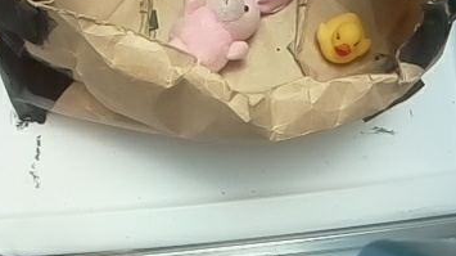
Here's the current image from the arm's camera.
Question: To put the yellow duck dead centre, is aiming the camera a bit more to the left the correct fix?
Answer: no

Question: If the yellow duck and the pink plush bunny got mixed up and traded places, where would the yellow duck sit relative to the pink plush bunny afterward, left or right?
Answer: left

